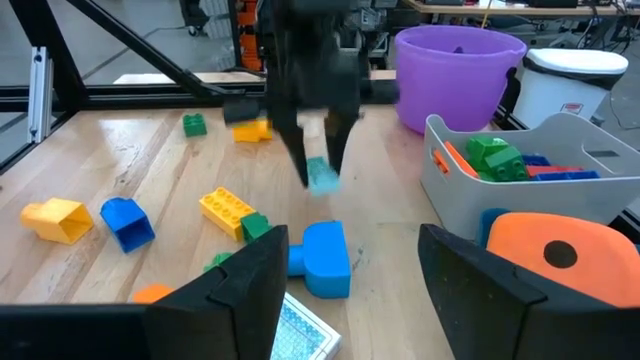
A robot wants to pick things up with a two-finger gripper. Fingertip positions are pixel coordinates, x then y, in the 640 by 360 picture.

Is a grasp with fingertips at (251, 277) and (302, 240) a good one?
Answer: No

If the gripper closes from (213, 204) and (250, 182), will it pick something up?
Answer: No

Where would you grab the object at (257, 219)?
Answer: [[215, 235], [256, 208]]

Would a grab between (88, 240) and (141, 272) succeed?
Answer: No

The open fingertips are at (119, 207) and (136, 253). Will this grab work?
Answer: Yes

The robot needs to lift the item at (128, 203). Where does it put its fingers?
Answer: [[100, 242], [153, 214]]

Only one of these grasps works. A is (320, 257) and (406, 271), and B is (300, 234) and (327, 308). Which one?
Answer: B

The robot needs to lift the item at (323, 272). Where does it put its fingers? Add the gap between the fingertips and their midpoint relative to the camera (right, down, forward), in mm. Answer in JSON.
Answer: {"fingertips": [[283, 267], [356, 262]], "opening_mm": 68, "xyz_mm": [-1, 77, 298]}

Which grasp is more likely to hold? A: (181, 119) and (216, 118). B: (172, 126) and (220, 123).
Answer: B

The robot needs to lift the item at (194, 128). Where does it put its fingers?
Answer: [[177, 130], [212, 124]]

